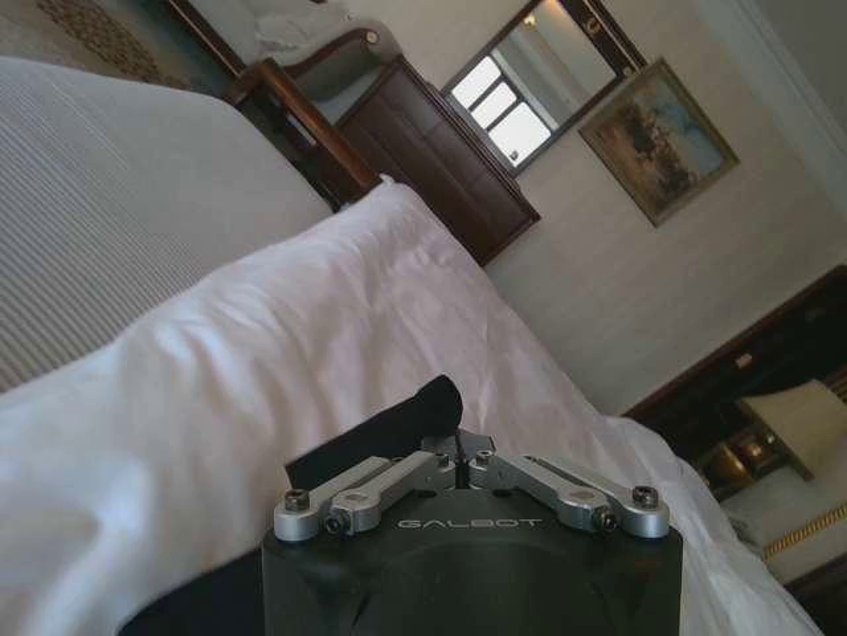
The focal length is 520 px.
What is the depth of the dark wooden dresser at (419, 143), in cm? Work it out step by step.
Physical size ≈ 113.7 cm
Endpoints: (367, 91), (514, 238)
Size in the image = √((514 − 367)² + (238 − 91)²) = 208 px
Depth = focal length × physical size ÷ size in the image = 520 × 113.7 ÷ 208 = 284.2 cm
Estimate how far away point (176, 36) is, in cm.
287.9
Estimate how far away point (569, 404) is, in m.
1.22
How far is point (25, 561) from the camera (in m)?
0.19
